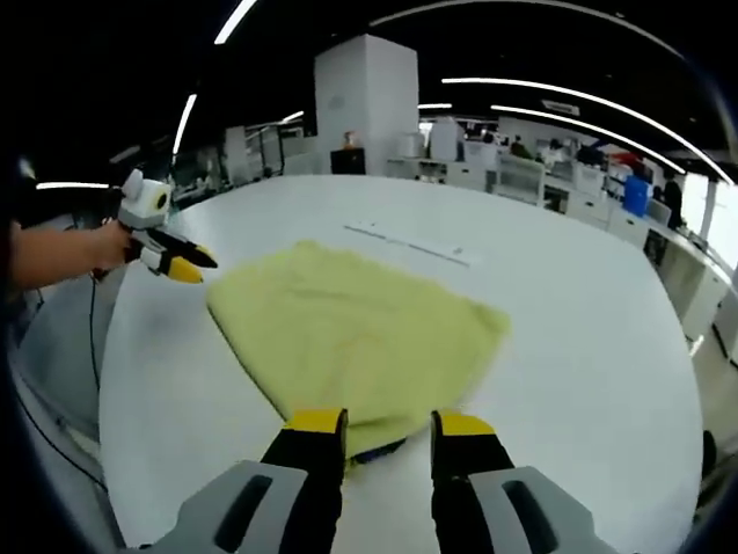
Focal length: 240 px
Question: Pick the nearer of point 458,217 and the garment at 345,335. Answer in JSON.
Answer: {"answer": "garment at 345,335"}

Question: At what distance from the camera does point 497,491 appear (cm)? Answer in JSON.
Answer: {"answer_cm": 3.6}

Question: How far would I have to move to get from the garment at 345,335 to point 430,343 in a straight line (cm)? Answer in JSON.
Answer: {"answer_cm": 8.2}

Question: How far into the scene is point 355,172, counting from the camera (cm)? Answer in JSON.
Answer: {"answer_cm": 265.4}

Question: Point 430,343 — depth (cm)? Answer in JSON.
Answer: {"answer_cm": 21.5}

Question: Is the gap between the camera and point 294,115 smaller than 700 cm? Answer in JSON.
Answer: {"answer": true}

